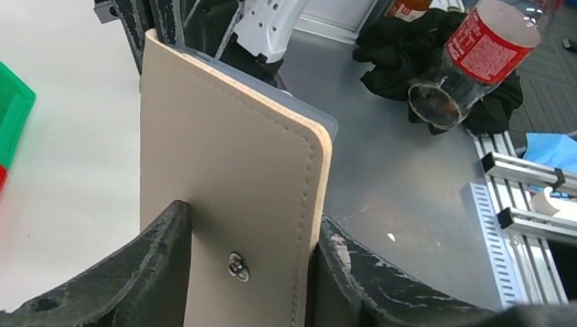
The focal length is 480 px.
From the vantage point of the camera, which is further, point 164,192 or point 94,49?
point 94,49

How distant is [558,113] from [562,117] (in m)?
0.034

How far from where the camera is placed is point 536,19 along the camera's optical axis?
0.703 m

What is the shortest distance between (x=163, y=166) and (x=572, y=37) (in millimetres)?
3909

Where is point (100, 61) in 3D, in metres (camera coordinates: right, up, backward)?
(-0.287, 0.156, -0.702)

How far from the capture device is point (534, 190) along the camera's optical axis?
34.66 inches

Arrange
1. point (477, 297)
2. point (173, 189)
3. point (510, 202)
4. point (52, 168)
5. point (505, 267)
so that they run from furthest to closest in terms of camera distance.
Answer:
1. point (510, 202)
2. point (505, 267)
3. point (477, 297)
4. point (52, 168)
5. point (173, 189)

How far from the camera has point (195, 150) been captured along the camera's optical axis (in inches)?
5.55

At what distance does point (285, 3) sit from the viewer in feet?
1.828

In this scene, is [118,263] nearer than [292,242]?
Yes

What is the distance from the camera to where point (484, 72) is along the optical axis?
740 millimetres

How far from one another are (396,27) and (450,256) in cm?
43.2

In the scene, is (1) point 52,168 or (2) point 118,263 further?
(1) point 52,168

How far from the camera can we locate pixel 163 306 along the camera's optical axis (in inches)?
3.74

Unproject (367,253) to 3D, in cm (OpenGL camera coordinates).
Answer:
(1.7, -1.9, -10.3)

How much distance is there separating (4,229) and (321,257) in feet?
1.744

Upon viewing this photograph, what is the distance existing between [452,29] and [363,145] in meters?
0.318

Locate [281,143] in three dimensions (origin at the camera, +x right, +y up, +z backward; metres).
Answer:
(-0.002, 0.005, -0.117)

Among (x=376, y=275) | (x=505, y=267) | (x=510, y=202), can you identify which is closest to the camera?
(x=376, y=275)

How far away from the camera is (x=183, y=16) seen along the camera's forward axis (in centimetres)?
17.1

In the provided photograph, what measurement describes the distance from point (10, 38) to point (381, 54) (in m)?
0.616

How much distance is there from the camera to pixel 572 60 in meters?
3.197

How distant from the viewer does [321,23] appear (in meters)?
0.946
